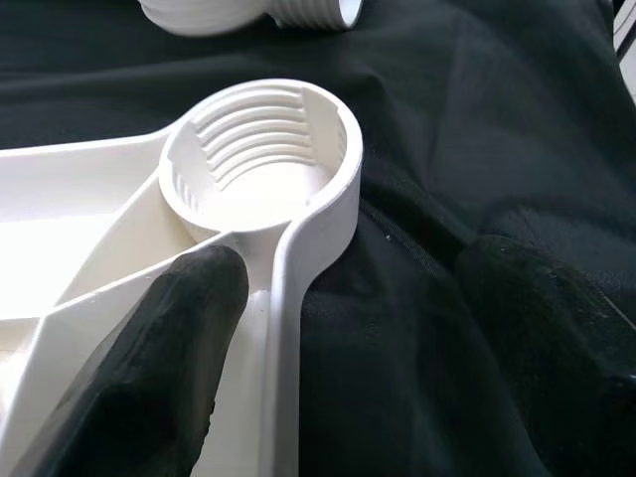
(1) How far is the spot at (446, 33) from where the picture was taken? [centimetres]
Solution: 17 centimetres
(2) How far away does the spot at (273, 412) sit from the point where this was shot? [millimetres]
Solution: 81 millimetres
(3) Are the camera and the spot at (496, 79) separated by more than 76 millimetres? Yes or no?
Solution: Yes
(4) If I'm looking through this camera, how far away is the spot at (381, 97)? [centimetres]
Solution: 15 centimetres
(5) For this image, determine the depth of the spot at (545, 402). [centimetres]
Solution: 7 centimetres
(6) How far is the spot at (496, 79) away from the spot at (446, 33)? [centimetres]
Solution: 3 centimetres
